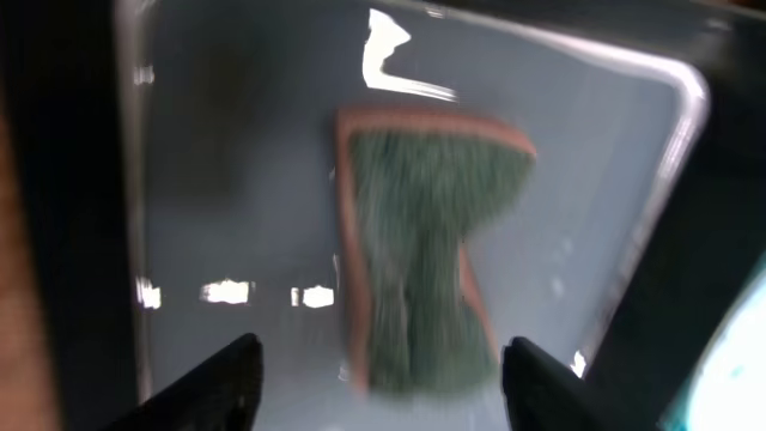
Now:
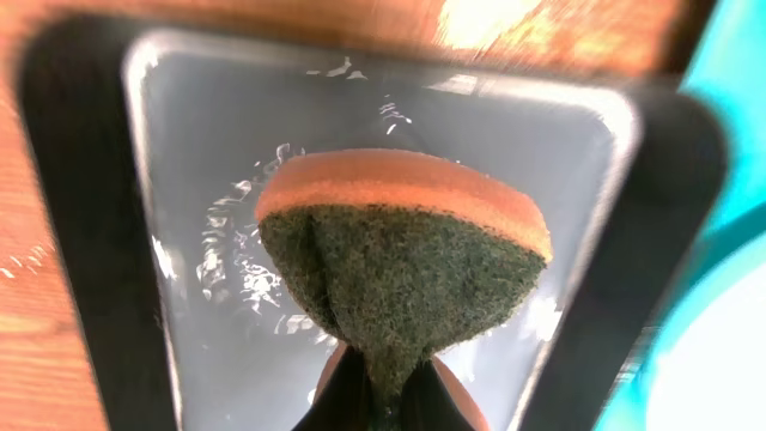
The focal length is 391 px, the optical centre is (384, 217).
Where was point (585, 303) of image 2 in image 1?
[647, 275]
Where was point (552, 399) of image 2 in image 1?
[604, 384]
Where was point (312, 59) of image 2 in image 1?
out of view
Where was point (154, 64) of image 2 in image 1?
out of view
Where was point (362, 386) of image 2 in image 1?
on the gripper
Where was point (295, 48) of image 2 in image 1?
out of view
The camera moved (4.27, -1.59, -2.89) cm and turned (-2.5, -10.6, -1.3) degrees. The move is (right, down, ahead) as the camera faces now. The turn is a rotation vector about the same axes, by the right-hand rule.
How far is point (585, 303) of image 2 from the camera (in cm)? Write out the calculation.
Same point in image 1: (647, 275)
Lens distortion: small
With the camera's turn undone = (647, 275) rotated by (2.5, 10.6, 1.3) degrees = (765, 273)
Shift in x = 765 - 585 = 180 px
Pixels from centre = 765 - 384 = 381 px
Depth = (focal length * move right - pixels from centre * move ahead) / shift = (391 * 4.27 - 381 * (-2.89)) / 180 = (1669.57 - (-1101.09)) / 180 = 2770.66 / 180 = 15.4 cm
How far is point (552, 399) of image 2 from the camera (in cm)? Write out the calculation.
Same point in image 1: (604, 384)
Lens distortion: small
With the camera's turn undone = (604, 384) rotated by (2.5, 10.6, 1.3) degrees = (701, 391)
Shift in x = 701 - 552 = 149 px
Pixels from centre = 701 - 384 = 317 px
Depth = (focal length * move right - pixels from centre * move ahead) / shift = (391 * 4.27 - 317 * (-2.89)) / 149 = (1669.57 - (-916.13)) / 149 = 2585.7 / 149 = 17.4 cm
